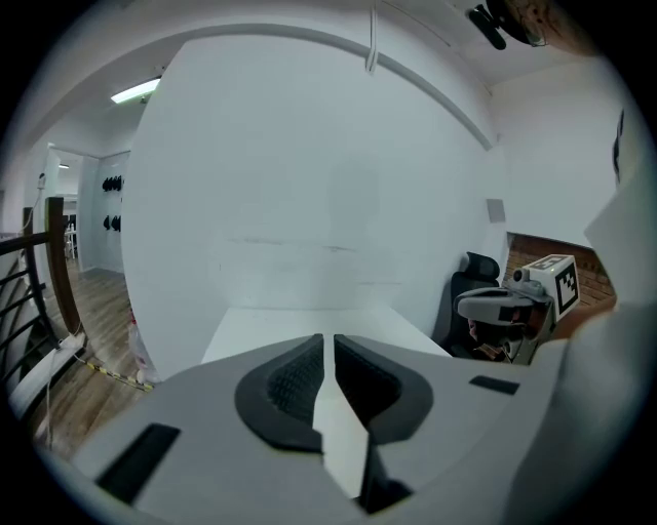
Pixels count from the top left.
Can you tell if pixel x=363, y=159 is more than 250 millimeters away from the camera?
Yes.
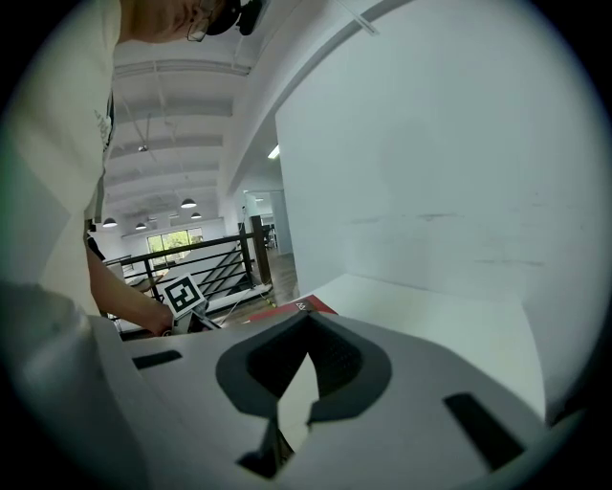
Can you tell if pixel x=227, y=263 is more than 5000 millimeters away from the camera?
No.
